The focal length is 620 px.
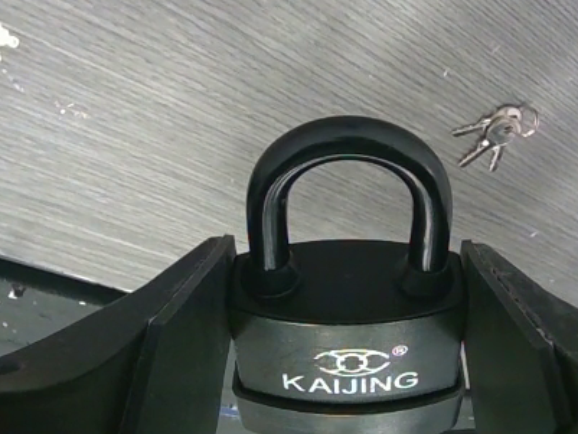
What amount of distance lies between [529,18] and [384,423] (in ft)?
0.586

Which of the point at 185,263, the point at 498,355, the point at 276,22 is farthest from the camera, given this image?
the point at 276,22

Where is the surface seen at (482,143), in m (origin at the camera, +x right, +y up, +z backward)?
(0.090, 0.034, -0.282)

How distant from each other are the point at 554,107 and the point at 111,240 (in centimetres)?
21.1

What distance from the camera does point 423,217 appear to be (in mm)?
127

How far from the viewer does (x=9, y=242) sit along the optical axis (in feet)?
0.925

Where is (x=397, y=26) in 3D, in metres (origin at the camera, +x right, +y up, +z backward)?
(0.042, 0.074, -0.236)

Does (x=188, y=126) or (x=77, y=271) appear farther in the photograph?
(x=77, y=271)

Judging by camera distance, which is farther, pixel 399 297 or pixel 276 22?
pixel 276 22

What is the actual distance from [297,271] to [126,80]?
0.133m

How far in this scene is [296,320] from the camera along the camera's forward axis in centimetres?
13.0

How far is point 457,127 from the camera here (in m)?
0.274

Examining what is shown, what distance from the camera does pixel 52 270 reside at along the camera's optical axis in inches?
11.67

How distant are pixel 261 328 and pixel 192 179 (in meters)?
0.149

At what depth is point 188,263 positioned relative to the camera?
0.423 ft

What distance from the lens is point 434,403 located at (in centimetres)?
14.1

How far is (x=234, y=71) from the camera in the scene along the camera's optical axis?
24.0 centimetres

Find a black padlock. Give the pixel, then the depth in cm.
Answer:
[346, 343], 13.0 cm
